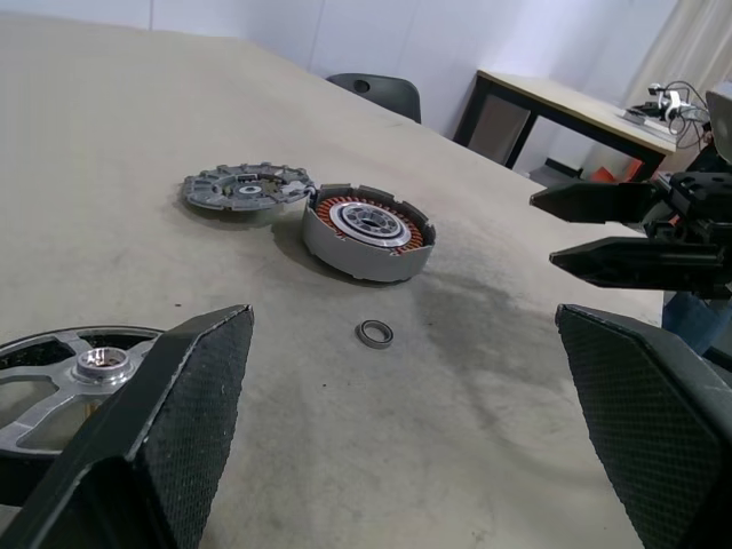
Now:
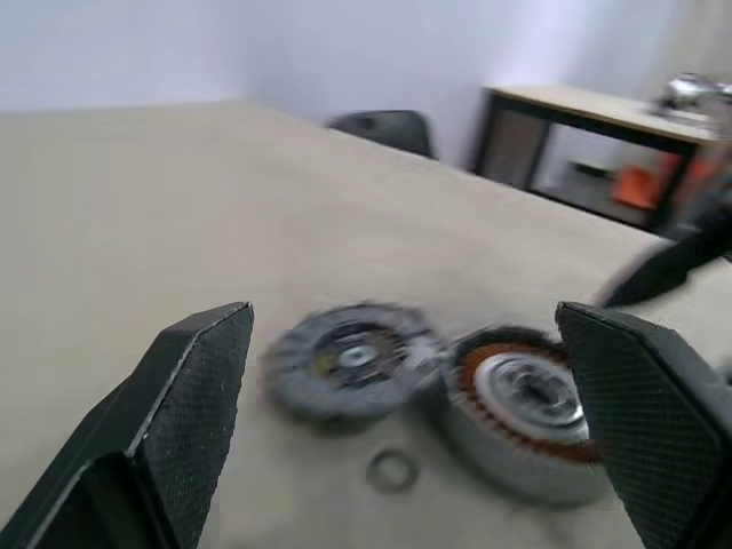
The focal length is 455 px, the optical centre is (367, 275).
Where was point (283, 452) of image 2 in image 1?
[290, 310]
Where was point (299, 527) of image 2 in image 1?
[303, 356]
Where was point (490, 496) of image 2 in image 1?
[445, 361]
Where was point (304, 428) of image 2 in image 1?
[307, 298]
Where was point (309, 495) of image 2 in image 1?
[311, 339]
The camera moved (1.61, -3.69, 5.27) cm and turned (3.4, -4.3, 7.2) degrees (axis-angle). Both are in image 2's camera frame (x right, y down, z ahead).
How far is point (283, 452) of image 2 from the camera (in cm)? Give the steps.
In image 1: (290, 310)
Lens distortion: small
With the camera's turn undone = (290, 310) rotated by (-3.4, 4.3, -7.2) degrees = (331, 344)
Shift in y = 344 - 452 = -108 px
Pixels from centre = 344 - 275 = 69 px
Depth = (focal length * move down - pixels from centre * move ahead) / shift = (455 * (-3.69) - 69 * 5.27) / (-108) = (-1678.95 - 363.63) / (-108) = -2042.58 / (-108) = 18.9 cm
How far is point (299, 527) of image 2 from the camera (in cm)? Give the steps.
In image 1: (303, 356)
Lens distortion: small
With the camera's turn undone = (303, 356) rotated by (-3.4, 4.3, -7.2) degrees = (349, 389)
Shift in y = 389 - 527 = -138 px
Pixels from centre = 389 - 275 = 114 px
Depth = (focal length * move down - pixels from centre * move ahead) / shift = (455 * (-3.69) - 114 * 5.27) / (-138) = (-1678.95 - 600.78) / (-138) = -2279.73 / (-138) = 16.5 cm
